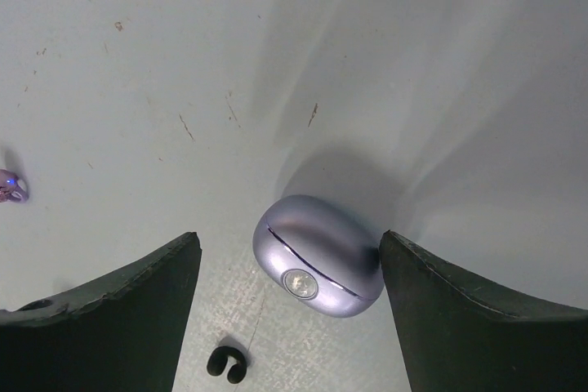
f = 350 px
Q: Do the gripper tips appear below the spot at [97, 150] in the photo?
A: Yes
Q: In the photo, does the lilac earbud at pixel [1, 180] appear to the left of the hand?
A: Yes
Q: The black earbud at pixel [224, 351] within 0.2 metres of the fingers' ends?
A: Yes
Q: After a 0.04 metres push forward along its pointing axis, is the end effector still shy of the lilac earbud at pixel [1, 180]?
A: Yes
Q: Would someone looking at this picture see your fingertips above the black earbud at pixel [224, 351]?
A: Yes
